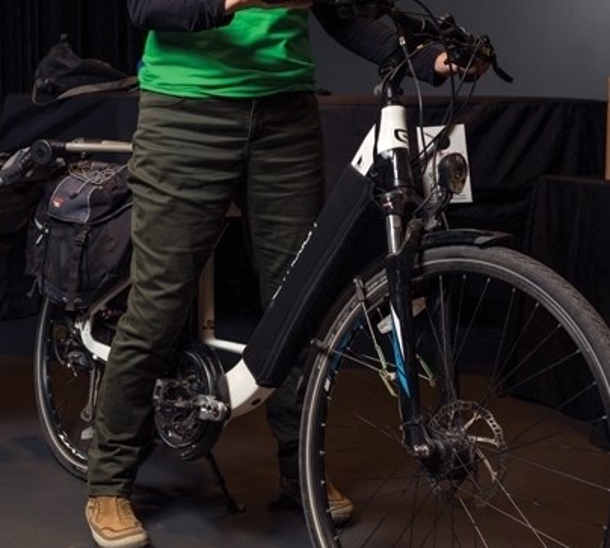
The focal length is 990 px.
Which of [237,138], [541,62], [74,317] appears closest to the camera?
[237,138]

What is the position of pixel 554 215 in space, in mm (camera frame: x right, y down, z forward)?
(708, -171, 2870)

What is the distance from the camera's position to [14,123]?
3.56 metres

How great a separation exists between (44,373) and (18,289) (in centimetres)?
199

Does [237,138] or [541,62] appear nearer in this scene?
[237,138]

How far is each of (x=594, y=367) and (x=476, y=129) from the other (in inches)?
72.9

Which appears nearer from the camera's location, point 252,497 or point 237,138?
point 237,138

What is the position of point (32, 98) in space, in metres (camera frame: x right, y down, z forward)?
(-0.96, -0.62, 3.38)

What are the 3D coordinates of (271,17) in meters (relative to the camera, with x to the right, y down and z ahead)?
(-0.06, -0.45, 1.70)

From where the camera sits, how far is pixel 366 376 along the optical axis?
2925 mm

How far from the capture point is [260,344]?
5.66ft

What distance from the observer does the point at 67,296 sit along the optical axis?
1979 millimetres

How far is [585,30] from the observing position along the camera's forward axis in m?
4.07

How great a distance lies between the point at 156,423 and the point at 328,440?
2.35 feet

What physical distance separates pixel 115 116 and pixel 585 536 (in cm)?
209

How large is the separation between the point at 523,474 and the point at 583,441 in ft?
1.00

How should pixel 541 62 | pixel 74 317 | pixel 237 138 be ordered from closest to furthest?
pixel 237 138, pixel 74 317, pixel 541 62

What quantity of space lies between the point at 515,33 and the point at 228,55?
282 centimetres

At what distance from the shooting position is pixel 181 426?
1.88 metres

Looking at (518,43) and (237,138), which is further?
(518,43)

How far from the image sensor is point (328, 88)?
477 centimetres

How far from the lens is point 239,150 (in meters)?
1.74

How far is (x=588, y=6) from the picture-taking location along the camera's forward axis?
13.3 feet
